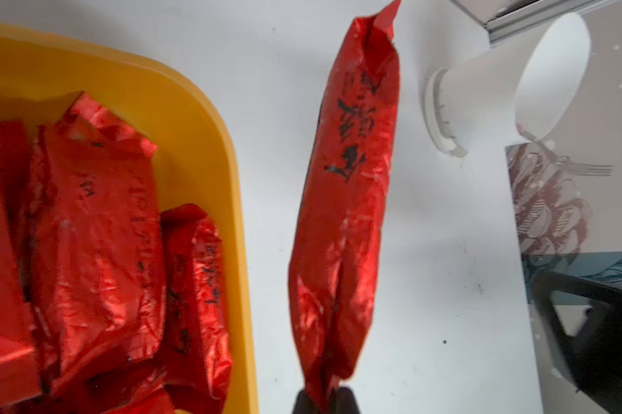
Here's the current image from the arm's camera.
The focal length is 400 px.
Input: What's the grasp width for the white cup at pixel (506,93)?
Output: To grasp the white cup at pixel (506,93), the gripper must open about 0.120 m.
Input: Give me the depth of the white cup at pixel (506,93).
Output: The distance between the lens and the white cup at pixel (506,93) is 0.451 m.
